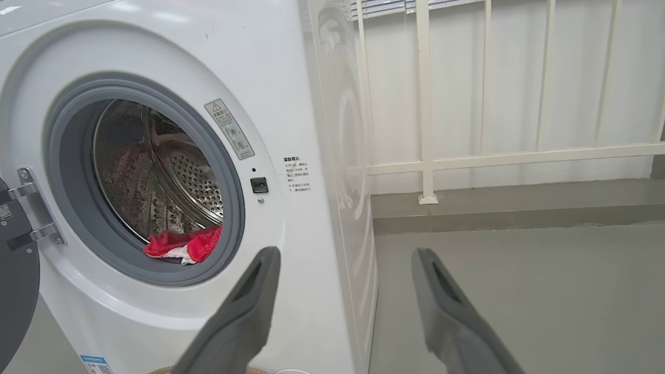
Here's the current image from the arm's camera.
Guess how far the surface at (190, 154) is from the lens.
885 mm

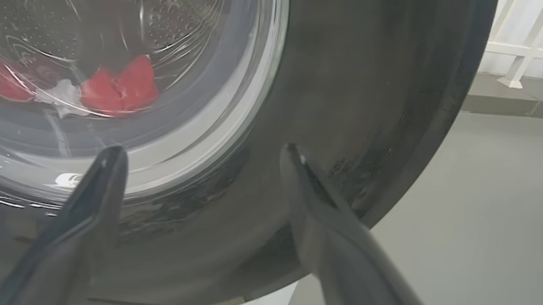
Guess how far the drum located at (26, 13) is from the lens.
329 mm

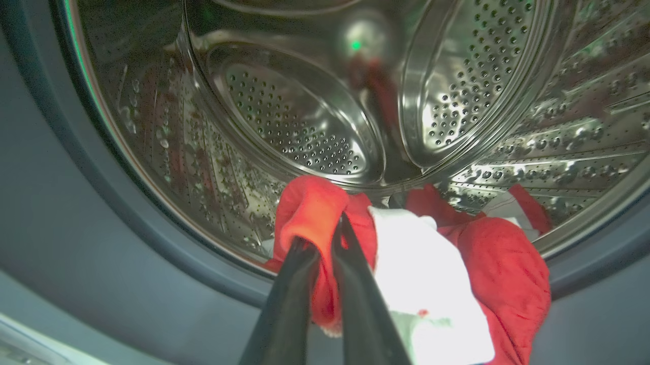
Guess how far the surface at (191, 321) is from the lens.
161 mm

